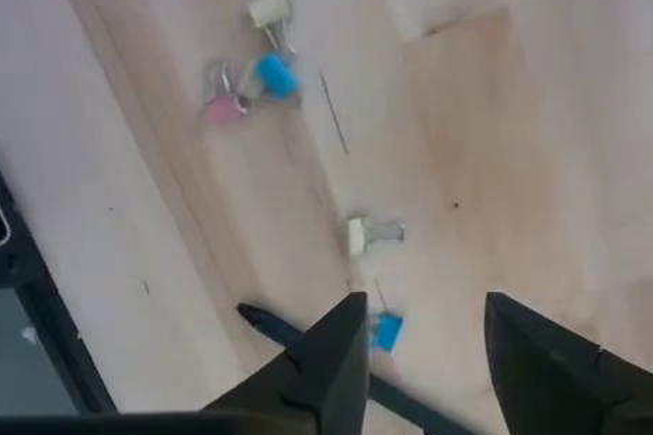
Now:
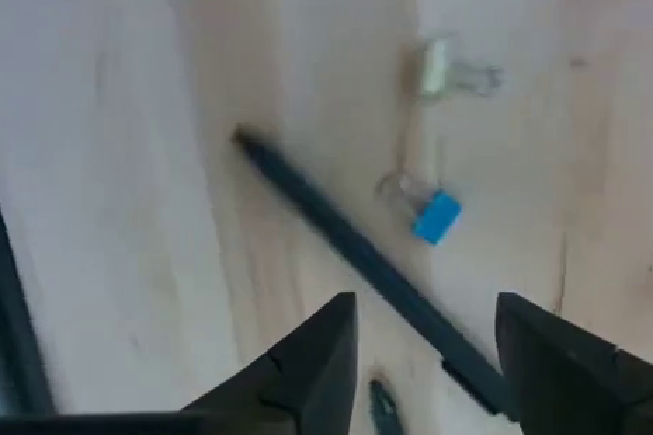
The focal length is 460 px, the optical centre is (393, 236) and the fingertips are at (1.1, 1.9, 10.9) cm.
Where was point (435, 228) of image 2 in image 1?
[387, 340]
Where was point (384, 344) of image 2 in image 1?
[380, 428]
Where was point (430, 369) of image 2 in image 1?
out of view
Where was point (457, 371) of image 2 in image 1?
out of view
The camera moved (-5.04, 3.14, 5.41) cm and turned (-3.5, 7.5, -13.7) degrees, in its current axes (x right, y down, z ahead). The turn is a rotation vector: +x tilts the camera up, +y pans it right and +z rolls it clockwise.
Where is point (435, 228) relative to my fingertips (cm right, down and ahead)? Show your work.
Match in image 1: (387, 340)
Lens distortion: small
Without the rotation = (387, 340) rotated by (3.5, -7.5, 13.7) degrees = (306, 301)
Shift in x = 306 - 435 = -129 px
Pixels from centre = 306 - 393 = -87 px
Depth = (focal length * move right - pixels from centre * move ahead) / shift = (460 * (-5.04) - (-87) * 5.41) / (-129) = (-2318.4 - (-470.67)) / (-129) = -1847.73 / (-129) = 14.3 cm
Right of the camera = (x - centre x) * depth / focal length = (435 - 393) * 14.3 / 460 = 1.3 cm
Down from the camera = (y - centre y) * depth / focal length = (228 - 236) * 14.3 / 460 = -0.2 cm
Offset = (right, down, depth) - fingertips = (1.3, -0.2, 14.3) - (1.1, 1.9, 10.9) = (0.2, -2.1, 3.4) cm
Between the fingers? no
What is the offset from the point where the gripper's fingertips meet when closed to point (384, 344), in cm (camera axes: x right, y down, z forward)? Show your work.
Match in image 1: (380, 428)
Lens distortion: small
Without the rotation = (380, 428) rotated by (3.5, -7.5, 13.7) degrees = (279, 384)
Shift in x = 279 - 384 = -105 px
Pixels from centre = 279 - 393 = -114 px
Depth = (focal length * move right - pixels from centre * move ahead) / shift = (460 * (-5.04) - (-114) * 5.41) / (-105) = (-2318.4 - (-616.74)) / (-105) = -1701.66 / (-105) = 16.2 cm
Right of the camera = (x - centre x) * depth / focal length = (384 - 393) * 16.2 / 460 = -0.3 cm
Down from the camera = (y - centre y) * depth / focal length = (344 - 236) * 16.2 / 460 = 3.8 cm
Offset = (right, down, depth) - fingertips = (-0.3, 3.8, 16.2) - (1.1, 1.9, 10.9) = (-1.4, 1.9, 5.3) cm
Between the fingers? no
